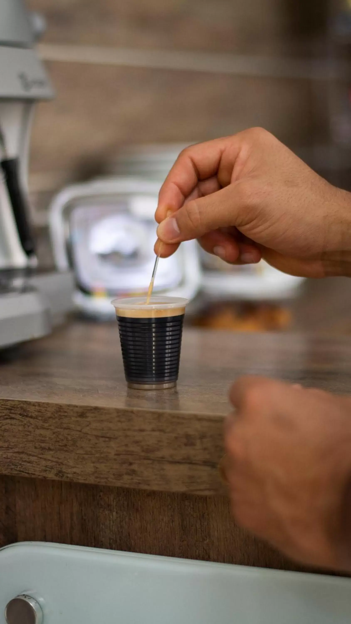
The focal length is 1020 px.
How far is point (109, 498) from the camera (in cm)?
70.3
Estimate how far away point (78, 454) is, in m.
0.665
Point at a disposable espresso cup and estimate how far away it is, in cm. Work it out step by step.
Position in the image: (151, 340)
Edge pixels: (151, 297), (152, 389)
Span in the image = sqrt((152 - 151)^2 + (389 - 297)^2) = 92 px
Real span: about 6.4 cm
Depth = focal length * real span / span in the image = 1020 * 6.4 / 92 = 71.0 cm
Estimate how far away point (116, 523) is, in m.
0.704
